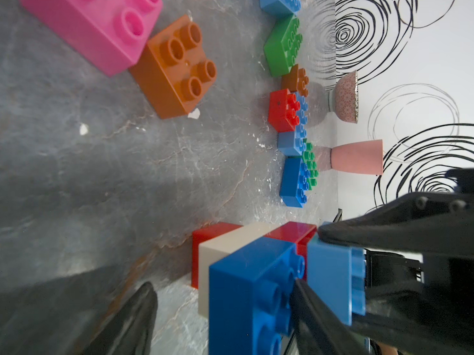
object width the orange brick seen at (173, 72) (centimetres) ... 3.6
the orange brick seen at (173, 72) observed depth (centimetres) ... 9.2
